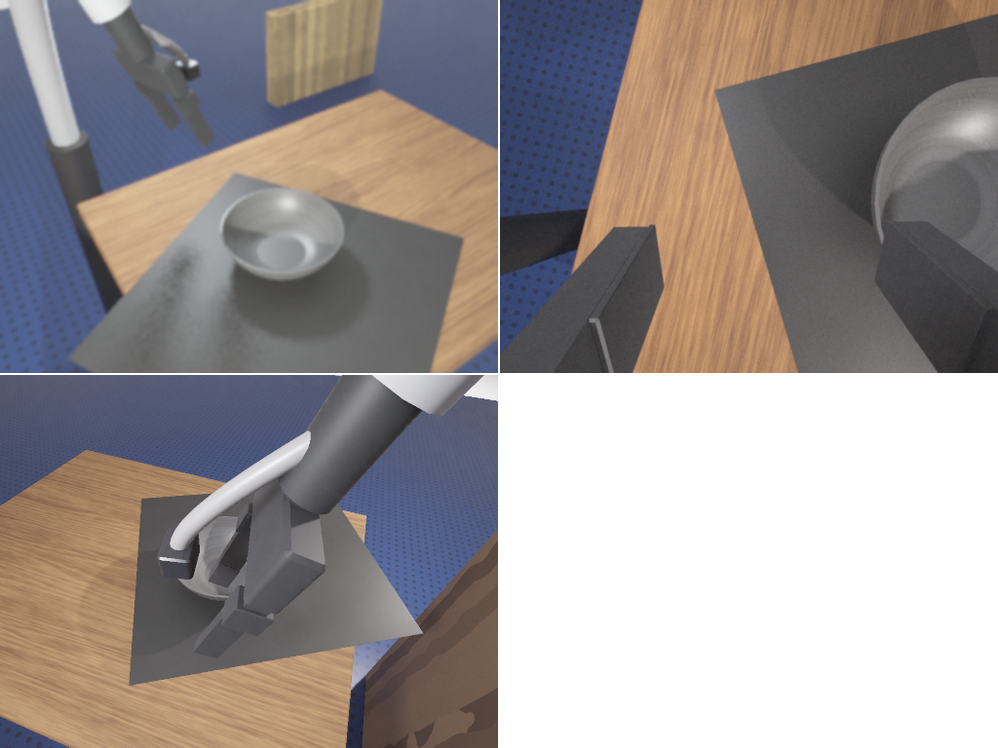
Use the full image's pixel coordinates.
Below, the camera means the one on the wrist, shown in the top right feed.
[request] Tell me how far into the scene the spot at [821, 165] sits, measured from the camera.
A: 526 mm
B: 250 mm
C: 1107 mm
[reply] B
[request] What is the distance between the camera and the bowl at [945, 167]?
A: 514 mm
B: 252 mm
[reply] B
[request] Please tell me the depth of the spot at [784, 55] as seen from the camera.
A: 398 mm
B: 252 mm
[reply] B
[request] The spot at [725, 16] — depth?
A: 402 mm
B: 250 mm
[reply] B
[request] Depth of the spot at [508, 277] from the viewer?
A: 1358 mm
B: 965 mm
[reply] B
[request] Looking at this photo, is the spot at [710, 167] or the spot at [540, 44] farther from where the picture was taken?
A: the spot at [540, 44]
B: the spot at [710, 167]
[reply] A
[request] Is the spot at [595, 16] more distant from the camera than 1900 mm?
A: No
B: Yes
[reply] A
